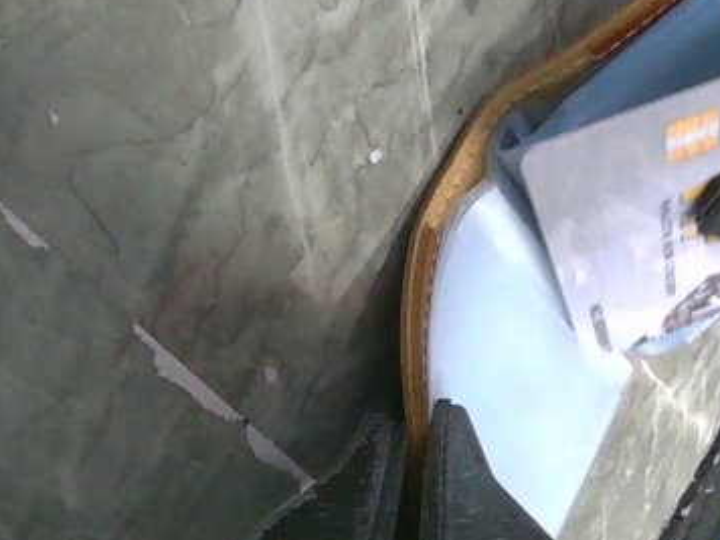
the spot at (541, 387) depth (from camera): 7.2 in
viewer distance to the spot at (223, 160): 4.6 in
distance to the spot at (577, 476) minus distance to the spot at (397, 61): 3.2 in
